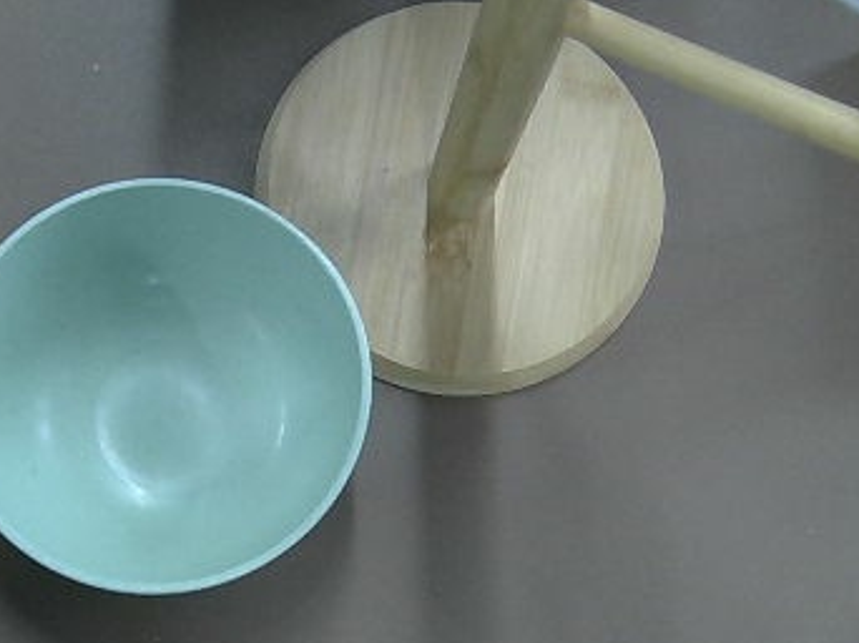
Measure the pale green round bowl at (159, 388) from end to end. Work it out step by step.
True span ≈ 13.6 cm
Opposite edges: (5, 538), (307, 236)
Span in the image = √((307 − 5)² + (538 − 236)²) = 427 px
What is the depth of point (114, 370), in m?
0.41
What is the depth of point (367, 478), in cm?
42.0
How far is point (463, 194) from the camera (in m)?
0.40
